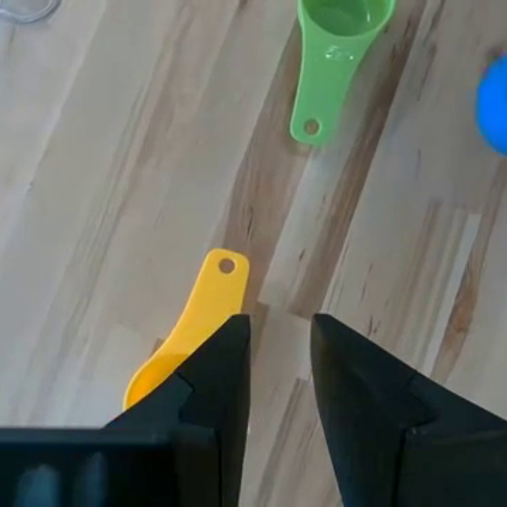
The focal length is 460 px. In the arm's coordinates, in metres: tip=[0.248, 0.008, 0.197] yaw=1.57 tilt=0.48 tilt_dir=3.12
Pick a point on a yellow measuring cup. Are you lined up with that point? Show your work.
Yellow measuring cup: pixel (214, 303)
Where the gripper would land: (256, 324)
Error right in the image: about -0.026 m
Error up in the image: about 0.013 m
Image right, in the arm's axes = (cos(yaw), sin(yaw)) = (cos(1.57), sin(1.57)) = (0.001, 1.000)
Image up, in the arm's axes = (-sin(yaw), cos(yaw)) = (-1.000, 0.001)
Move = error right * image right + error up * image up = -0.026 * (0.001, 1.000) + 0.013 * (-1.000, 0.001) = (-0.013, -0.026) m
Goal = tip + move = (0.248, 0.008) + (-0.013, -0.026) = (0.235, -0.018) m
Length of the move = sqrt((-0.013)^2 + (-0.026)^2) = 0.029 m
Lined up (within 0.02 m)? 0.029 >= 0.02, so no
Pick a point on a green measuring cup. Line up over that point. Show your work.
Green measuring cup: pixel (342, 23)
Where the gripper would land: (256, 324)
Error right in the image: about 0.065 m
Error up in the image: about 0.219 m
Image right, in the arm's axes = (cos(yaw), sin(yaw)) = (cos(1.57), sin(1.57)) = (0.001, 1.000)
Image up, in the arm's axes = (-sin(yaw), cos(yaw)) = (-1.000, 0.001)
Move = error right * image right + error up * image up = 0.065 * (0.001, 1.000) + 0.219 * (-1.000, 0.001) = (-0.219, 0.065) m
Goal = tip + move = (0.248, 0.008) + (-0.219, 0.065) = (0.029, 0.073) m
Length of the move = sqrt((-0.219)^2 + 0.065^2) = 0.228 m
Lined up already (within 0.02 m)? 0.228 >= 0.02, so no
